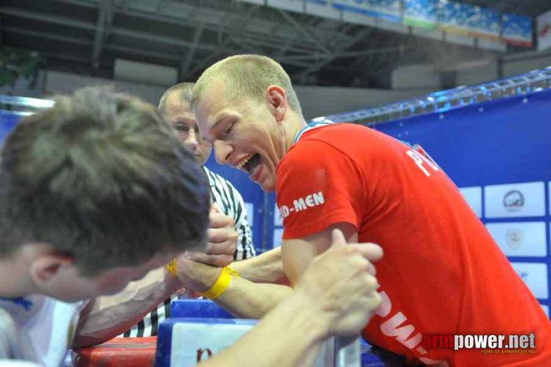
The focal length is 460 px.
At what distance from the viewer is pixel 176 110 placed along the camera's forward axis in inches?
94.0

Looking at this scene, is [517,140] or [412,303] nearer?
[412,303]

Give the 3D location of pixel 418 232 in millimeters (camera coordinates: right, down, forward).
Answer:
(346, 117, 1109)

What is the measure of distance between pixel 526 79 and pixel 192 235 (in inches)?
121

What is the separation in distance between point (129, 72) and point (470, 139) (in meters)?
9.23

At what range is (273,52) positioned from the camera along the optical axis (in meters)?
10.7

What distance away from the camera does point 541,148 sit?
297cm

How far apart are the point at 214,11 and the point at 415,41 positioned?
479cm

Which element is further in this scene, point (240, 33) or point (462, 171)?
point (240, 33)

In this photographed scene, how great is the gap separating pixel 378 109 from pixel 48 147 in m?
3.69

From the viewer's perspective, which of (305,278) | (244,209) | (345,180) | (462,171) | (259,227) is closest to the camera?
(305,278)

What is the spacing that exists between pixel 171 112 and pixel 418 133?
2.13 meters

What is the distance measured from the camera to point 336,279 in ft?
2.35

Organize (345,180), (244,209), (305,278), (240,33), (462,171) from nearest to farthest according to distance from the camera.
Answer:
1. (305,278)
2. (345,180)
3. (244,209)
4. (462,171)
5. (240,33)

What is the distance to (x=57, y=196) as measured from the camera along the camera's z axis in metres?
0.60

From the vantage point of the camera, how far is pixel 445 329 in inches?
43.7

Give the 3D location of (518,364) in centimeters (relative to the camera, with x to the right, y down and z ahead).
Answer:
(57, 43, 108)

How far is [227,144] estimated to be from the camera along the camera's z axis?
1608 mm

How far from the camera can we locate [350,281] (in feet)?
2.36

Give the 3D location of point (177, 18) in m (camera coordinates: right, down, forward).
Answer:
(-1.94, -3.27, 9.10)

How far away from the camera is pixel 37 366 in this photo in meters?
0.56

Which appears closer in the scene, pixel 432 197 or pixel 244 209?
pixel 432 197

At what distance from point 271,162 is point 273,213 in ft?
11.2
